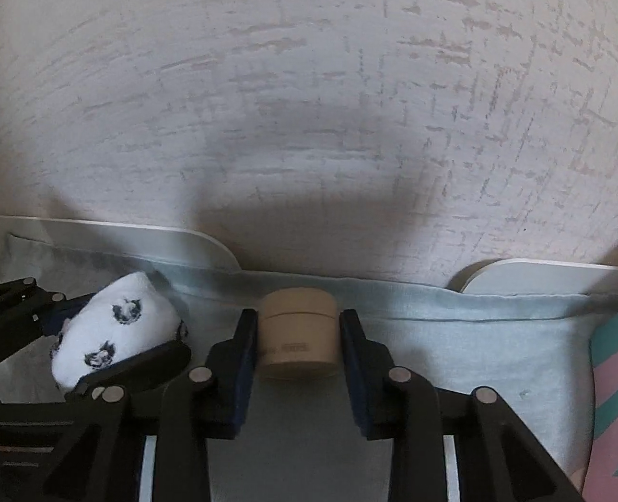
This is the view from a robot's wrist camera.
- Find the distance between point x=359, y=362 and the camera.
- Approx. 83 mm
- Find the distance between point x=370, y=395 and the camera.
- Approx. 70 mm
- Find the distance between point x=442, y=397 and the camera.
- Approx. 67 mm
- Find the distance between point x=378, y=405 and the camera.
- Approx. 67 mm
- Find the distance between point x=222, y=287 and the camera.
- Approx. 141 mm
